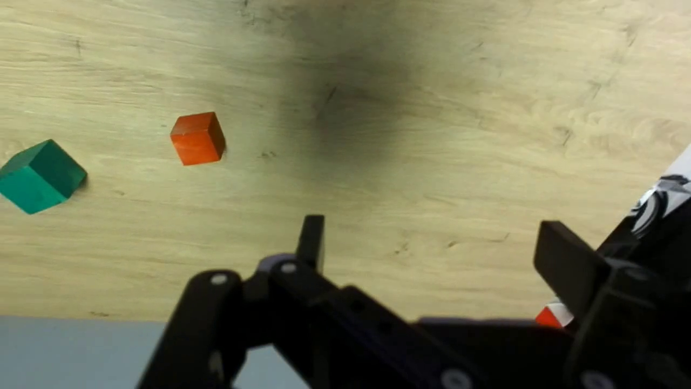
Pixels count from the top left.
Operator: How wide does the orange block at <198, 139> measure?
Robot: about 5.2 cm
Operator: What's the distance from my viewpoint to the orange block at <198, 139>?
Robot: about 39.2 cm
